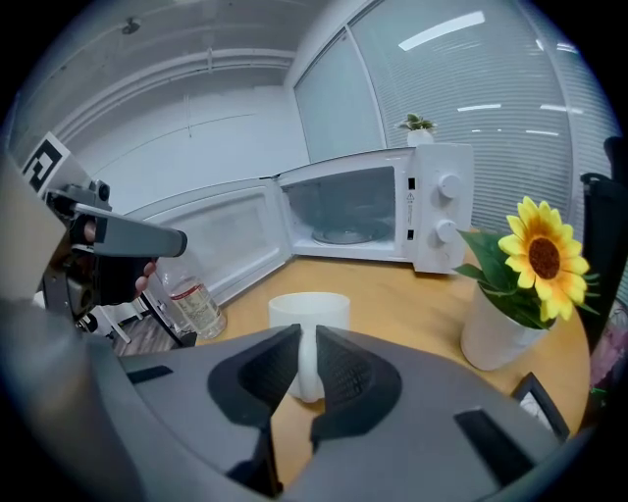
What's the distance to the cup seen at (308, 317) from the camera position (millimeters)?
approx. 115mm

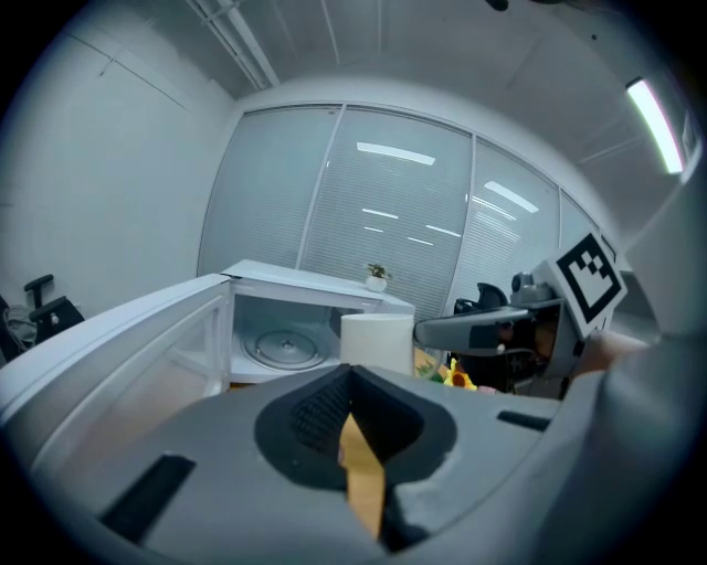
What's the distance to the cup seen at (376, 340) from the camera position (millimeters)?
approx. 147mm

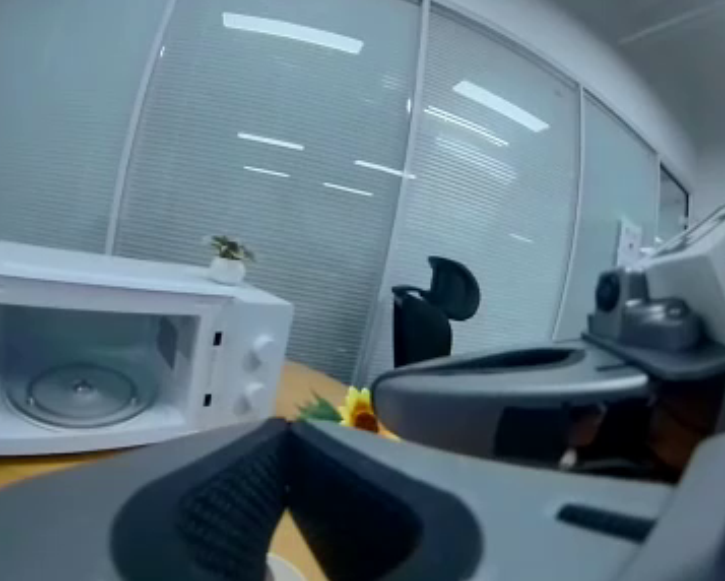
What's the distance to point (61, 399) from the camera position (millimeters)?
approx. 314mm

